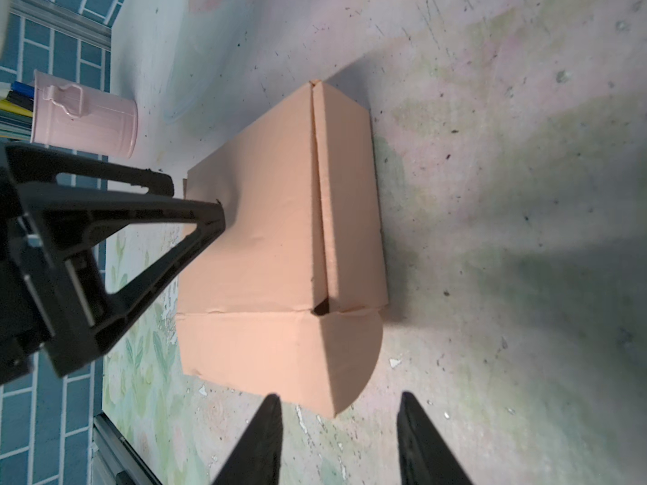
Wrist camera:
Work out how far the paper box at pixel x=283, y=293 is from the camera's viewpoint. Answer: Its depth is about 12.0 cm.
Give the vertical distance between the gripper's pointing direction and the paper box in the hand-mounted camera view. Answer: Move 1.4 cm up.
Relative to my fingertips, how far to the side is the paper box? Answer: About 2.0 cm to the left, I think.
